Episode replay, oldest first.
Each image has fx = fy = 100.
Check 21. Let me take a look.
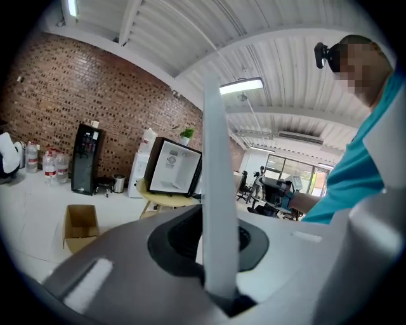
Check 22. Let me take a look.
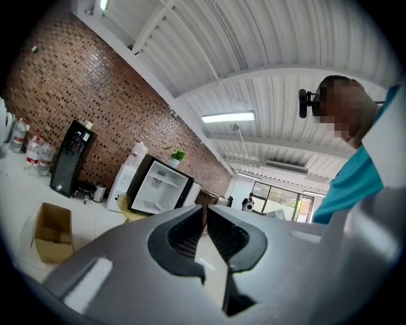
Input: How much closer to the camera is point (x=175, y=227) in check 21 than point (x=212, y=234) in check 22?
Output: 2.7 cm.
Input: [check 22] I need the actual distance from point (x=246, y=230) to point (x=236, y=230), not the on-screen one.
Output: About 1.0 cm.
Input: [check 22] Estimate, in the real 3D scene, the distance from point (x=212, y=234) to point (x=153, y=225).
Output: About 6.5 cm.
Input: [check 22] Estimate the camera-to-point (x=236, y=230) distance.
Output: About 6.2 cm.
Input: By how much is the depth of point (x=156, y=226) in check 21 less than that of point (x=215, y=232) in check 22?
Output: 2.5 cm.
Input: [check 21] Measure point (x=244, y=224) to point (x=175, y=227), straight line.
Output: About 5.4 cm.
